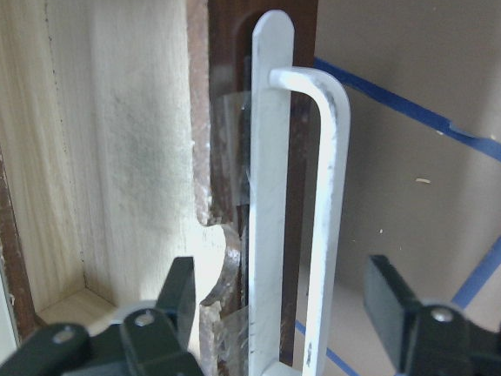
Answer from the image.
> Is the handle located at (x=325, y=191) left or right of the gripper, and by how much? Roughly is fine.
right 2 cm
> Measure how far the handle located at (x=325, y=191) sits above or below the gripper's centerline in the wrist view. Roughly is fine.
up 3 cm
